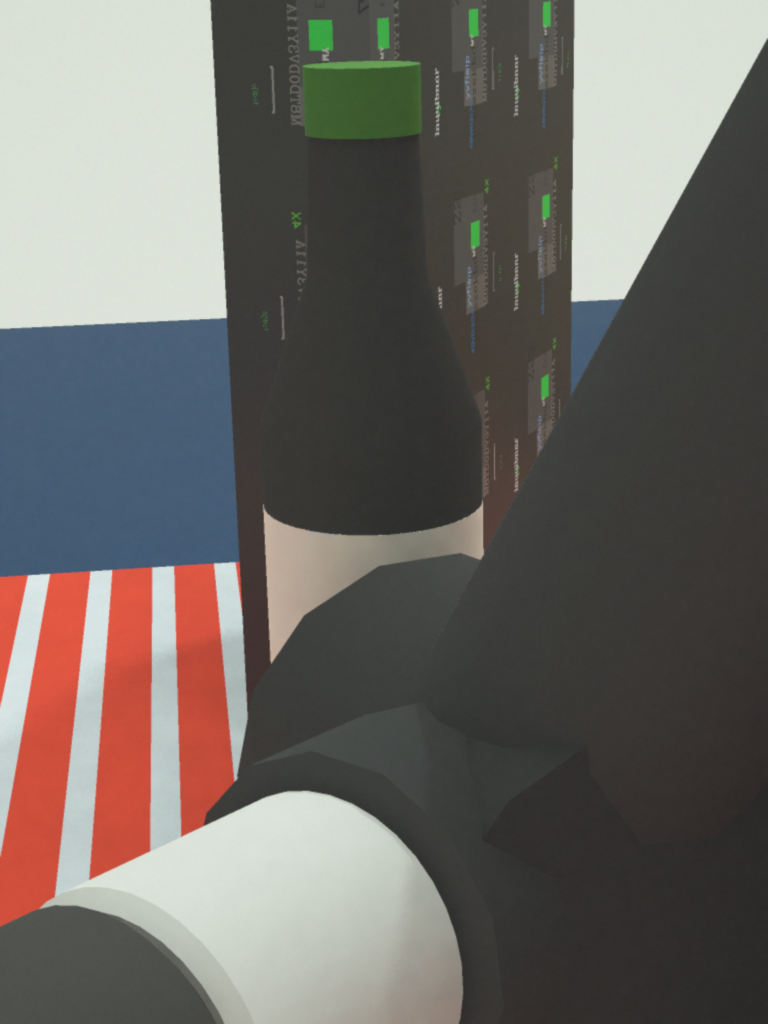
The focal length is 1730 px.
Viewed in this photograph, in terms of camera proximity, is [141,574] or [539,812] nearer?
[539,812]

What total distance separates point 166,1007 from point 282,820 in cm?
5.8

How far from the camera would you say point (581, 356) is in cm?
448.5

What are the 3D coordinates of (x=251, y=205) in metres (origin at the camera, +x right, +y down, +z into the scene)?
(-0.041, -0.096, 0.542)

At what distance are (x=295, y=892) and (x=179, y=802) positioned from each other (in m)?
0.263

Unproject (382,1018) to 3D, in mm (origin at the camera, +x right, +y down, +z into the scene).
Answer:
(0, 88, 300)

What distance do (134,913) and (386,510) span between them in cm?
17.8

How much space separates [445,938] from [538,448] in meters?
0.382

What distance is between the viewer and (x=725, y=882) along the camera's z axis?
1.160 feet

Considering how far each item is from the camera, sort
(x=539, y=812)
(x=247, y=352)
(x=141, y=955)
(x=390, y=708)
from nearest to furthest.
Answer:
(x=141, y=955) → (x=539, y=812) → (x=390, y=708) → (x=247, y=352)

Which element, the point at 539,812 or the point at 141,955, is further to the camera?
the point at 539,812

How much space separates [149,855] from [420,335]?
0.181m

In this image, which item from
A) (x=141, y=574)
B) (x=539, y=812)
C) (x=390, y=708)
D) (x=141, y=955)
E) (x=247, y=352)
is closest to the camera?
(x=141, y=955)

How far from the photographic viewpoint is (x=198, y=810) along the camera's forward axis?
0.550 m

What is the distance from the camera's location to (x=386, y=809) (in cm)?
32.8

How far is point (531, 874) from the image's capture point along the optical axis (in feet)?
1.087

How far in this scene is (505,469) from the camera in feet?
2.135

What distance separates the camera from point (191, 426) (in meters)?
3.906

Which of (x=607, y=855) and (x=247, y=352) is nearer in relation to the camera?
(x=607, y=855)

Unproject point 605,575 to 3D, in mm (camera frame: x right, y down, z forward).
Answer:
(40, 11, 313)

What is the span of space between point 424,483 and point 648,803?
134mm

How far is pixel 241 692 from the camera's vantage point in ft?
2.092

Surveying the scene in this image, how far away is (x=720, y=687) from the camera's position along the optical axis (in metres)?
0.316
